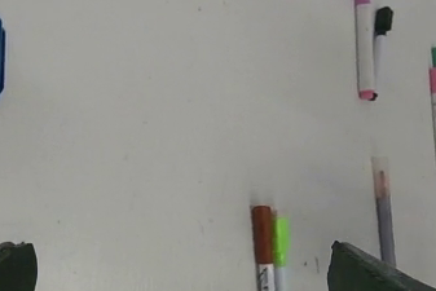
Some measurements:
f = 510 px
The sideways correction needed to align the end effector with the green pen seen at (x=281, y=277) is 7.5 centimeters to the right.
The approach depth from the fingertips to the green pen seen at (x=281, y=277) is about 10.9 centimeters.
